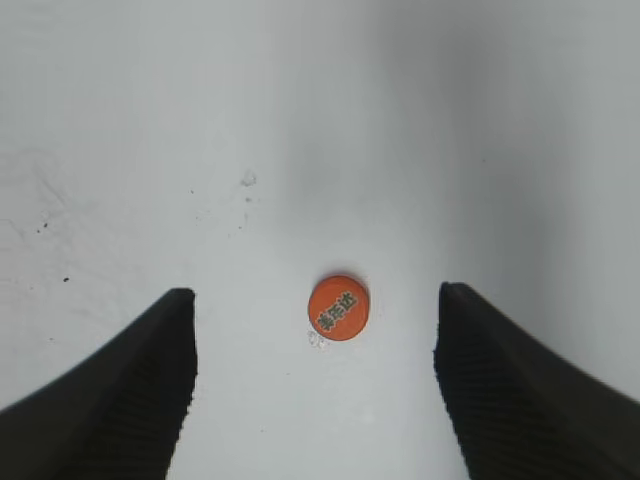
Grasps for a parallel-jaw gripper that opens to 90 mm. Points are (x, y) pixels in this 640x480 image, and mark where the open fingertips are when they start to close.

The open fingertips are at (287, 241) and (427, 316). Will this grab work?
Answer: No

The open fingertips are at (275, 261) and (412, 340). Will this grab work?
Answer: Yes

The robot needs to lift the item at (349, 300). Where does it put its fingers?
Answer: [[290, 288], [390, 324]]

